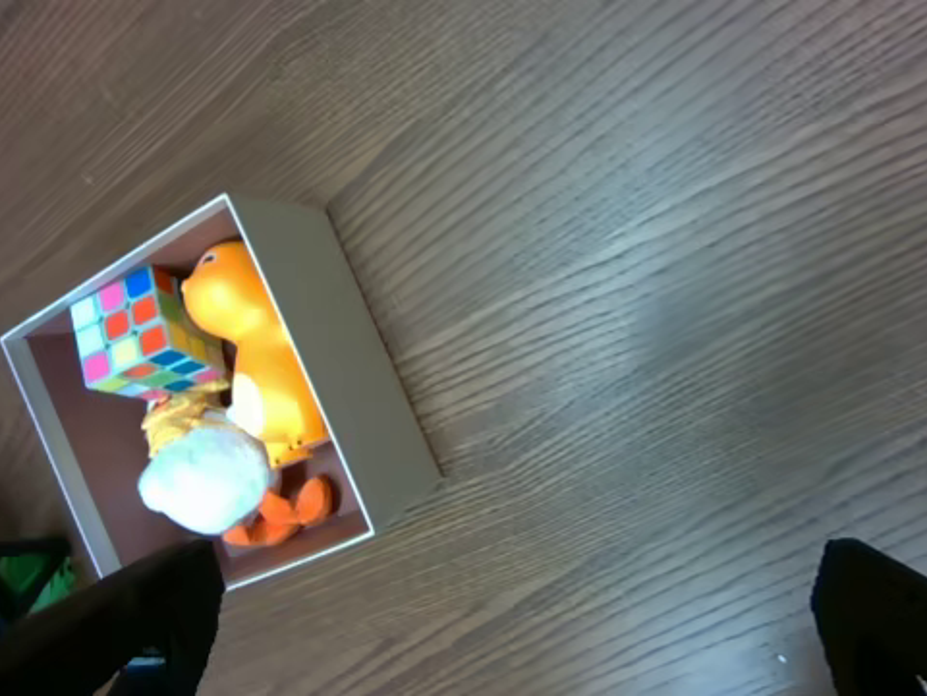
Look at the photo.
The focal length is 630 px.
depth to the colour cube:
14.3 inches.
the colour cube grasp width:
2.7 inches.
